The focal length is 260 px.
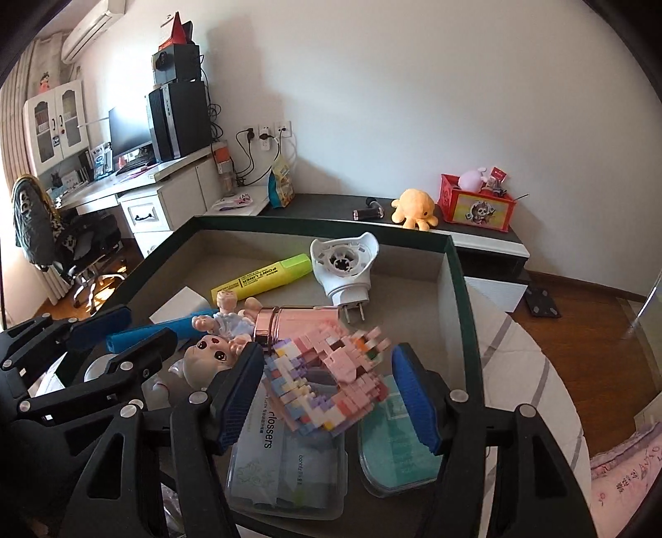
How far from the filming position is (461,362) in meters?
0.14

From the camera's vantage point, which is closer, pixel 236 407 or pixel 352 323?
pixel 236 407

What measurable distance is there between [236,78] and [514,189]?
150.9 cm

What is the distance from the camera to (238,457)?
0.10 m

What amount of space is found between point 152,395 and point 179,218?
1027 mm

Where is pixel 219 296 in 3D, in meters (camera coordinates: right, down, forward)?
(-0.074, 0.009, 0.166)

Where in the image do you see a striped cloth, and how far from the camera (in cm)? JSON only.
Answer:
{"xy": [517, 352], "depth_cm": 17.0}

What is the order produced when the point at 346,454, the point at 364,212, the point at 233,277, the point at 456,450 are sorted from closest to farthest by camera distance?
1. the point at 456,450
2. the point at 346,454
3. the point at 233,277
4. the point at 364,212

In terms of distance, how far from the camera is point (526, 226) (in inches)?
42.69

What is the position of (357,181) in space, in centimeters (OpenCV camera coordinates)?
(15.4, -49.6, 117.4)

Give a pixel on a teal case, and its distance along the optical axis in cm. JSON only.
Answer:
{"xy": [397, 455], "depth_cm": 10.1}

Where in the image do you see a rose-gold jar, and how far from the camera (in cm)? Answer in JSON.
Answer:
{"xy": [290, 323], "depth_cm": 15.4}

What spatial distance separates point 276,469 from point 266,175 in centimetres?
131.4

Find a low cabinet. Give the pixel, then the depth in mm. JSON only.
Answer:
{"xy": [476, 239], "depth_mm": 894}

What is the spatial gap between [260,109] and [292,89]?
189 millimetres

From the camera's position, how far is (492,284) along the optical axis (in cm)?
91.5

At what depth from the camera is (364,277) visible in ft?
0.66

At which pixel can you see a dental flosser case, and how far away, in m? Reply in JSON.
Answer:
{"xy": [286, 468], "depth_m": 0.098}

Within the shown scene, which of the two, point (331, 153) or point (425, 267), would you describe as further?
point (331, 153)

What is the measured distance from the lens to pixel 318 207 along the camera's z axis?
1.12 m

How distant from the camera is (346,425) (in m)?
0.10

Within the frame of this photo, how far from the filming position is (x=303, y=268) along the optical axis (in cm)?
24.7

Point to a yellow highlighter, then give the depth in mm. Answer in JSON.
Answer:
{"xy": [265, 277], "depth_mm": 234}
